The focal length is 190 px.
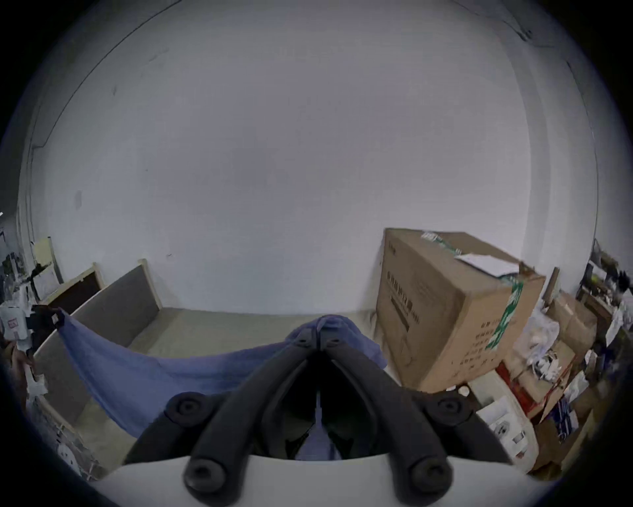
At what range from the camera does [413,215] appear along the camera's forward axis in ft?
2.99

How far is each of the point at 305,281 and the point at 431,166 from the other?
36.76 inches

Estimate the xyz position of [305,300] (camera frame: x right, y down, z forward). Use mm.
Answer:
(-61, 268, 1053)

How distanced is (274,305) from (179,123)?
1.18 metres

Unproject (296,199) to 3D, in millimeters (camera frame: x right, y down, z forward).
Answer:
(-95, -256, 855)

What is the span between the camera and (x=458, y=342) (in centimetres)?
42.5

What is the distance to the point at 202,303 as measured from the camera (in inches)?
40.25

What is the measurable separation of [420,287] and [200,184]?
3.463 ft

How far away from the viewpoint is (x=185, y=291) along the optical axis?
3.243 feet

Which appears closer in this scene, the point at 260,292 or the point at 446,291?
the point at 446,291

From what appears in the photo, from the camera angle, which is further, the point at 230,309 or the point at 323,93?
the point at 230,309

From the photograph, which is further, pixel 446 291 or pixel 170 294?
pixel 170 294

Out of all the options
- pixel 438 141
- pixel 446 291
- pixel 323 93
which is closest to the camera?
pixel 446 291

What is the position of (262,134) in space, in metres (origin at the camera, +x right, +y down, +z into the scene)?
(-0.248, -0.551, 0.734)

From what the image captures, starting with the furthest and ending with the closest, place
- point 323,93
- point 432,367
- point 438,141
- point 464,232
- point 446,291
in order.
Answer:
point 464,232 > point 438,141 > point 323,93 > point 432,367 > point 446,291

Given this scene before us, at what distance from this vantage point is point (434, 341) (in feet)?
1.40

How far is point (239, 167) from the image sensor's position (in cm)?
78.1

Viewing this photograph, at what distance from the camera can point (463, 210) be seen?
91.0cm

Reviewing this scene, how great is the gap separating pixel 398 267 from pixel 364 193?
39.2cm

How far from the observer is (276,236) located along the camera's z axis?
2.999ft

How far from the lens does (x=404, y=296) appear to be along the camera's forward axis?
25.18 inches

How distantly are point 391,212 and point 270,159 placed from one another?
2.132ft

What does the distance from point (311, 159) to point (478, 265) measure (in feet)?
2.64
